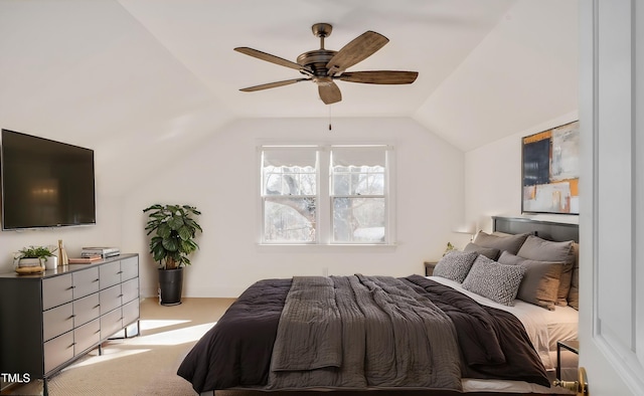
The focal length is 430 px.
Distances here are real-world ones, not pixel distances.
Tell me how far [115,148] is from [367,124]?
3.40 meters

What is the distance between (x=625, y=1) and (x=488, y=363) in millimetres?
2459

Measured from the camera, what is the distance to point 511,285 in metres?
3.18

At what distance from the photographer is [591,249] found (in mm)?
885

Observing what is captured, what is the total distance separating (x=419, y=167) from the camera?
20.7 feet

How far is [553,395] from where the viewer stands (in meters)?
2.92

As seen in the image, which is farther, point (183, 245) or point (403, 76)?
point (183, 245)

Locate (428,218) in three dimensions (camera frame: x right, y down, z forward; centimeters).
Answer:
(155, 30, 628)

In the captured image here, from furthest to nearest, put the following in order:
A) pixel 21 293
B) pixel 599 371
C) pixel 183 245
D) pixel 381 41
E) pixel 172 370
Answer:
1. pixel 183 245
2. pixel 172 370
3. pixel 21 293
4. pixel 381 41
5. pixel 599 371

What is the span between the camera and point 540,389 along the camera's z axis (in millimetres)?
2682

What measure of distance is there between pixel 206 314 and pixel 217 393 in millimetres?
2283

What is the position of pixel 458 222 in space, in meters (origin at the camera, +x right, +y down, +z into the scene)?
(1.98, 0.36, 6.22)

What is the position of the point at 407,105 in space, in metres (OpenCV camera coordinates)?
(1.10, -1.21, 5.57)

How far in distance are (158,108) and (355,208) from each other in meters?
3.10

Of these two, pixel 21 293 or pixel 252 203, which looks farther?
pixel 252 203

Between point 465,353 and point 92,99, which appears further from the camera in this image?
point 92,99

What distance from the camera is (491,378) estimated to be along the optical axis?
105 inches

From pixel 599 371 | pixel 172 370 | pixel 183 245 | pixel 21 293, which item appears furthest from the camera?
pixel 183 245

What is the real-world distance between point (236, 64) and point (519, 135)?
2.96 metres

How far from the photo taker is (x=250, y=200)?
247 inches

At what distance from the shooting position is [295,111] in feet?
19.4

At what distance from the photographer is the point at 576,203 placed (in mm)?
3400

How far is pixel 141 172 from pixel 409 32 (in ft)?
13.5
